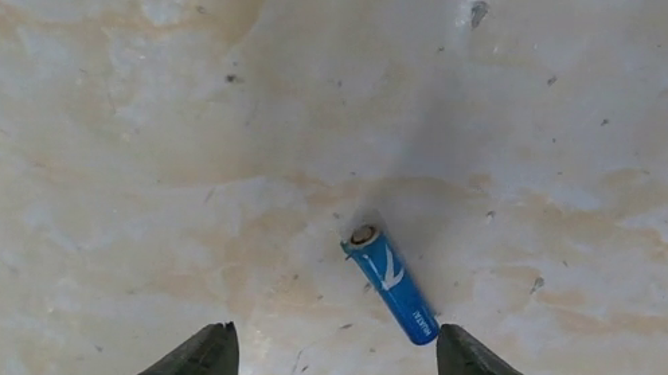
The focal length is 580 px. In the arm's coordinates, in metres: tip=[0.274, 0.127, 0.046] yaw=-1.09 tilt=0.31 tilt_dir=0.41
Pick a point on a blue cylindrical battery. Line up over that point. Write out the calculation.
Blue cylindrical battery: pixel (366, 246)
Where the gripper would land: (332, 267)
Gap right in the picture ≈ 0.010 m
Gap up in the picture ≈ 0.012 m
Picture right, in the arm's axes = (cos(yaw), sin(yaw)) = (cos(-1.09), sin(-1.09)) = (0.462, -0.887)
Picture up, in the arm's axes = (-sin(yaw), cos(yaw)) = (0.887, 0.462)
Move = gap right * picture right + gap up * picture up = 0.010 * (0.462, -0.887) + 0.012 * (0.887, 0.462) = (0.015, -0.003) m
New position = tip + move = (0.274, 0.127) + (0.015, -0.003) = (0.289, 0.124) m
Distance to move = sqrt(0.015^2 + (-0.003)^2) = 0.015 m
Lined up to begin with (within 0.02 m)? 0.015 < 0.02, so yes
